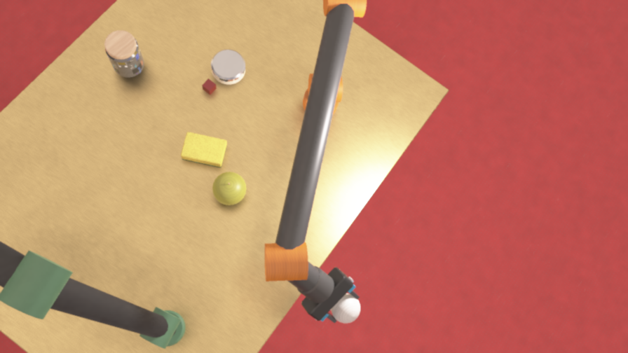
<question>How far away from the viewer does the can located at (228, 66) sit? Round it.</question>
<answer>~5 feet.</answer>
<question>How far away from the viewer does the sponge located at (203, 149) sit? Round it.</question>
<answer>~4 feet.</answer>
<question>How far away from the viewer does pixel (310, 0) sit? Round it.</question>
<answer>~5 feet.</answer>
